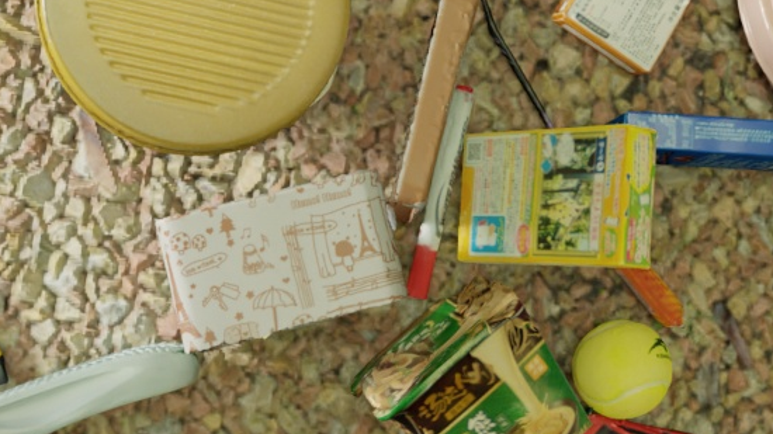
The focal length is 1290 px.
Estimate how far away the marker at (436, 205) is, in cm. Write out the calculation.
Edges: (464, 85), (414, 298)
Physical size across the view ≈ 14.6 cm
Size in pixels = √((464 - 414)² + (298 - 85)²) = 219 px
Distance from the camera = focal length × physical size / size in pixels = 1290 × 14.6 / 219 = 86.0 cm
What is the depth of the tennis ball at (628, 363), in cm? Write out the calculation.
Edges: (571, 370), (674, 370)
Physical size across the view ≈ 6.8 cm
Size in pixels = 674 - 571 = 103 px
Distance from the camera = focal length × physical size / size in pixels = 1290 × 6.8 / 103 = 85.2 cm
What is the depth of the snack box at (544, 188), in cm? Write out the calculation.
Edges: (460, 196), (653, 196)
Physical size across the view ≈ 12.3 cm
Size in pixels = 653 - 460 = 193 px
Distance from the camera = focal length × physical size / size in pixels = 1290 × 12.3 / 193 = 82.2 cm
